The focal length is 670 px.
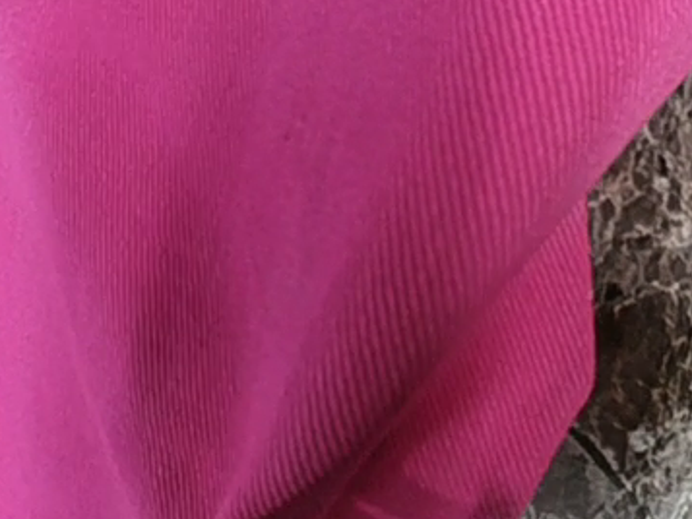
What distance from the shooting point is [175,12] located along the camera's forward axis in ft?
0.421

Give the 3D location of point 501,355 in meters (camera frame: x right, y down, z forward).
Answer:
(0.025, 0.016, 0.105)

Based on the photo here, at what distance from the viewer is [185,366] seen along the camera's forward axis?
128 mm

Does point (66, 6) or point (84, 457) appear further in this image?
point (84, 457)

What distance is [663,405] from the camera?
0.363ft

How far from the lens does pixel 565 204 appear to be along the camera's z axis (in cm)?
8.6

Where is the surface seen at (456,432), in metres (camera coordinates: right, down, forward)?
(0.018, 0.029, 0.107)

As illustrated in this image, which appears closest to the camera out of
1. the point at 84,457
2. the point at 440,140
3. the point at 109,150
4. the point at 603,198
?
the point at 440,140

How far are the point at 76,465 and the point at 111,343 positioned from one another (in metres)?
0.074

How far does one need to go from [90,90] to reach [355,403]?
3.44 inches

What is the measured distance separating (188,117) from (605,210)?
0.267ft

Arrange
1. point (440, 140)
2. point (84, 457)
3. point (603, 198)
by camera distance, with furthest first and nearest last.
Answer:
1. point (84, 457)
2. point (603, 198)
3. point (440, 140)

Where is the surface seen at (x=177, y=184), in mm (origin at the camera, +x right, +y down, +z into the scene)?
(-33, -14, 128)

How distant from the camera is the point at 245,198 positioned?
4.82 inches

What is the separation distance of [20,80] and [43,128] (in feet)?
0.049

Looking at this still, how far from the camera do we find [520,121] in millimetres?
81

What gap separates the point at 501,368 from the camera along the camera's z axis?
4.15 inches

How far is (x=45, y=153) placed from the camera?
133 mm

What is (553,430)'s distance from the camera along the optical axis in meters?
0.110

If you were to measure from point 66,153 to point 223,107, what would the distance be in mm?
37

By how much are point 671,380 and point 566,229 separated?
36mm

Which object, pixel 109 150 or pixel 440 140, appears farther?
pixel 109 150

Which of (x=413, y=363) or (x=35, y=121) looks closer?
(x=413, y=363)
